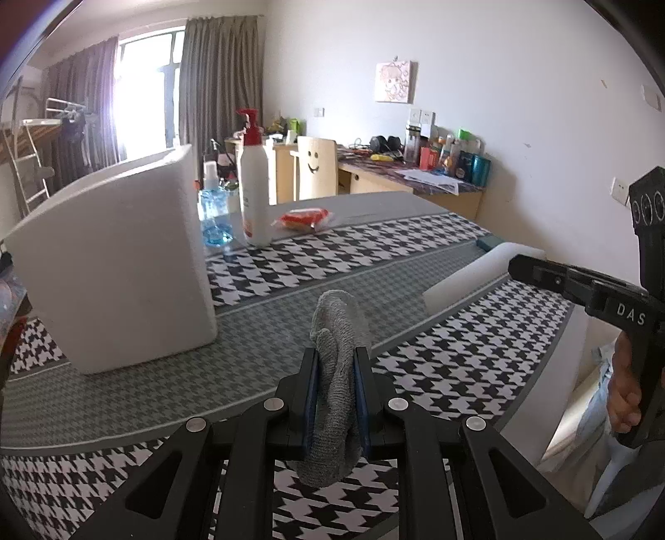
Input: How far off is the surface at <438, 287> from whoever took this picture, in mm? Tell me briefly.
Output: Maybe 179 millimetres.
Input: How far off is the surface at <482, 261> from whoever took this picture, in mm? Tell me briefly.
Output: Maybe 161 millimetres.
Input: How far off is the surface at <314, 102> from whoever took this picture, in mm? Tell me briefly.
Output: Maybe 1852 millimetres.
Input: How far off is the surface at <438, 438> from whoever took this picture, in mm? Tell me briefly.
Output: Maybe 66 millimetres.
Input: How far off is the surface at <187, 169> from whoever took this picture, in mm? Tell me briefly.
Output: Maybe 138 millimetres.
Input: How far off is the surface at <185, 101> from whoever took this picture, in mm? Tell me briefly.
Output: Maybe 2193 millimetres.
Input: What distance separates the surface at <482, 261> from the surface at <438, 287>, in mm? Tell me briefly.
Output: The distance is about 39 millimetres.
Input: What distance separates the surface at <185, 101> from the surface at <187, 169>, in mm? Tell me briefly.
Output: 3604 millimetres
